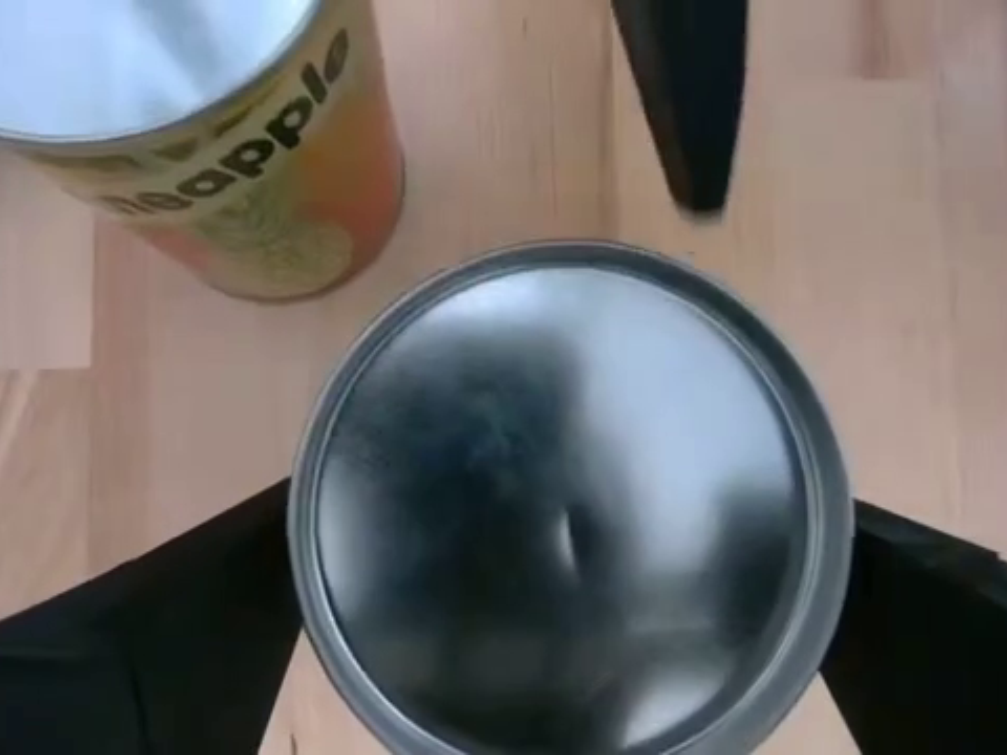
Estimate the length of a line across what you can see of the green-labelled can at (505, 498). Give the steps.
Real size ≈ 6.9 cm
Edges: (290, 498), (852, 498)
Apparent size = 852 - 290 = 562 px
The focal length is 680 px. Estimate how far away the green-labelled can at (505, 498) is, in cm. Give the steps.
Depth = focal length · real size / apparent size = 680 · 6.9 / 562 = 8.3 cm
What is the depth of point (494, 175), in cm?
18.4
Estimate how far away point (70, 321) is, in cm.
17.6
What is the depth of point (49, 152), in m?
0.086
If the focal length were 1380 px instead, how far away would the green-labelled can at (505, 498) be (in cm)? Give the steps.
Depth = focal length · real size / apparent size = 1380 · 6.9 / 562 = 16.9 cm
